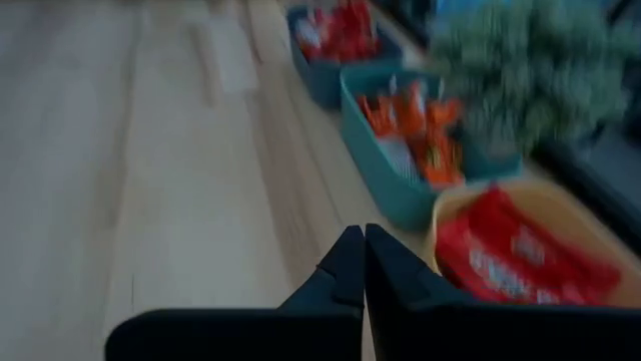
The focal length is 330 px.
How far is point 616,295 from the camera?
0.180 metres

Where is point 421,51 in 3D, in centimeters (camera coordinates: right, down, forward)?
(14.3, -19.4, 47.8)

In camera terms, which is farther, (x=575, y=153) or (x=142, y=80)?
(x=142, y=80)

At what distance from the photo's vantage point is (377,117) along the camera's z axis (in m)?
0.287

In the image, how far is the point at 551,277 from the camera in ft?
0.590

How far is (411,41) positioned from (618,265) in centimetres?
41.3

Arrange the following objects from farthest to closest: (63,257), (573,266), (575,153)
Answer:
1. (575,153)
2. (63,257)
3. (573,266)

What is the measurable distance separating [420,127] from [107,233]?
0.248 metres

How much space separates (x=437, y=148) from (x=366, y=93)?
0.099 metres

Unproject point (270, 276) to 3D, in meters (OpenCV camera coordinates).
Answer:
(-0.036, 0.063, 0.219)

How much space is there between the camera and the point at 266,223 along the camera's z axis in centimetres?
24.8

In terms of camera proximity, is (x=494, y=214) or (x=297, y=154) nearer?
(x=494, y=214)

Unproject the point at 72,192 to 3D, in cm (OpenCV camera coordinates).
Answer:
(-19.5, 0.7, 24.9)

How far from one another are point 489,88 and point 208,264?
252 mm

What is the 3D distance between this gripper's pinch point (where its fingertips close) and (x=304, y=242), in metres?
0.136

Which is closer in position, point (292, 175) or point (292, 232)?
point (292, 232)

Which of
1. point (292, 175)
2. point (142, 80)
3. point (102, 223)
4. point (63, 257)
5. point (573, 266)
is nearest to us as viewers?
point (573, 266)

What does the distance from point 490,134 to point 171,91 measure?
0.318 meters

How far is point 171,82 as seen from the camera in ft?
1.187

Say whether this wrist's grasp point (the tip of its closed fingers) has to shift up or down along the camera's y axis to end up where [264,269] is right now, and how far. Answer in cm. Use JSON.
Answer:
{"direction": "down", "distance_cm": 4.0}

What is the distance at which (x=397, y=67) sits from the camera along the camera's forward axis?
1.047 feet

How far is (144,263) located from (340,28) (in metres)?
0.298

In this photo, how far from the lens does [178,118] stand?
320mm

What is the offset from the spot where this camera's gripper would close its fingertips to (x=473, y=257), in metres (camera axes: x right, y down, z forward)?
(0.076, 0.024, 0.078)

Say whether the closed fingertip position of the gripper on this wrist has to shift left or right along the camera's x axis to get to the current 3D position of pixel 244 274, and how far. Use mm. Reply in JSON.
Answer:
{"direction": "left", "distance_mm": 64}

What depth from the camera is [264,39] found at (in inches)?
17.90

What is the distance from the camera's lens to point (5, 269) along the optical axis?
0.671 ft
